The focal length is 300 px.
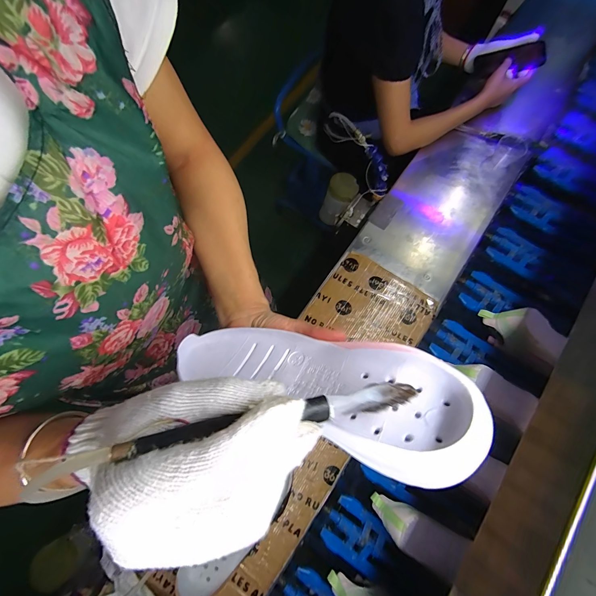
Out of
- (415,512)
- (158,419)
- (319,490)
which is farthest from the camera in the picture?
(319,490)

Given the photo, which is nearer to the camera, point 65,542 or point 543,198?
point 65,542

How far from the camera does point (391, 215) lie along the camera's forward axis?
0.683 meters

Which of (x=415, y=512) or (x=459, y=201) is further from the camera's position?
(x=459, y=201)

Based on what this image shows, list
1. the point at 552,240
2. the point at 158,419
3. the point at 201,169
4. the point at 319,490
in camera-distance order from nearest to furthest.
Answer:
the point at 158,419 → the point at 201,169 → the point at 319,490 → the point at 552,240

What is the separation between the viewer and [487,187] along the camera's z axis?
2.280 ft

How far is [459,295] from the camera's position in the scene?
0.679 meters

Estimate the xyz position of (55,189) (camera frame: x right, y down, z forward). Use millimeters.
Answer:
(-128, -57, 158)

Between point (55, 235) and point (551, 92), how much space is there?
1.339 metres

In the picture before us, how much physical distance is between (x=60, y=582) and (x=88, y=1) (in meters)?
0.785

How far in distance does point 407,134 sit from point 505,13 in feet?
1.964

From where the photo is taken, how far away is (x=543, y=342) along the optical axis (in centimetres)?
56.1

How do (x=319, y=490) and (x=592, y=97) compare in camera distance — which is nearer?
(x=319, y=490)

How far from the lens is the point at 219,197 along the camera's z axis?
34.6 centimetres

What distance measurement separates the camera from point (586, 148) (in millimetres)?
729

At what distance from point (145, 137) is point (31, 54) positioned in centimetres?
6.1

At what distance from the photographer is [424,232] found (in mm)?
677

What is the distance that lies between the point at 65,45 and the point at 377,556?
0.743 m

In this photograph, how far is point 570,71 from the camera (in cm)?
87.9

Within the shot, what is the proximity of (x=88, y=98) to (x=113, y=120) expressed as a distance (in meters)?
0.017

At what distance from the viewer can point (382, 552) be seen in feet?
1.780

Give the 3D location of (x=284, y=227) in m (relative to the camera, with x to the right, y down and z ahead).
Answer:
(-0.072, -0.389, 1.645)

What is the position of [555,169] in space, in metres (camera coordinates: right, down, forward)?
(0.616, -0.308, 0.716)
